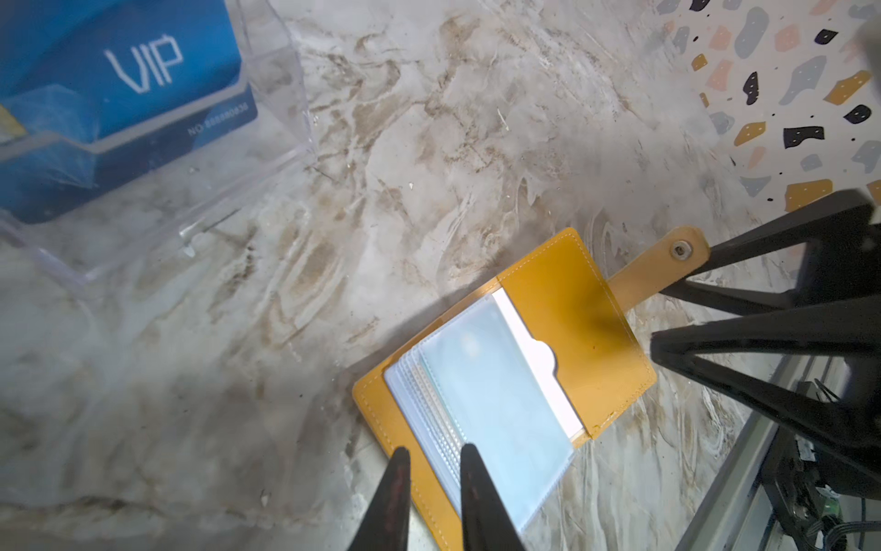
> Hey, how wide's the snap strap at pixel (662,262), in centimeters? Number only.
2.2
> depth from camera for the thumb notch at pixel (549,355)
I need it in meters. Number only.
0.177
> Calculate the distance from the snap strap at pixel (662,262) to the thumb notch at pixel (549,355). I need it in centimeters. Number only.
7.7
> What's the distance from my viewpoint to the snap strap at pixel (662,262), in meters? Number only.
0.169
